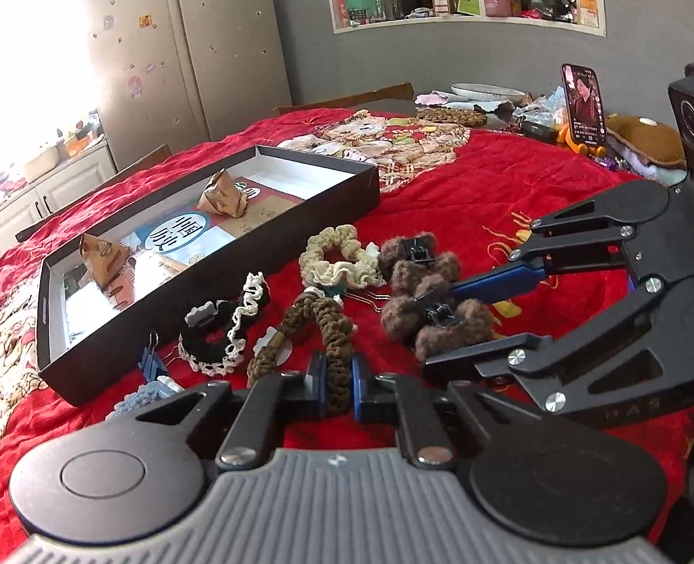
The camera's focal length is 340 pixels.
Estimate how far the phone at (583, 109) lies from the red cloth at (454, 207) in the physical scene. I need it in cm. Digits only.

37.6

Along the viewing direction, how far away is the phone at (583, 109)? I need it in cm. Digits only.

39.8

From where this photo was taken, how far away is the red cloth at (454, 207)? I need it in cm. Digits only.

30.1

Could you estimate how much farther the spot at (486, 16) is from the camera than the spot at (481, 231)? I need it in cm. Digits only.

43.1

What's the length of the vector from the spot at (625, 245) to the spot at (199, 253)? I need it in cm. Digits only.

31.1

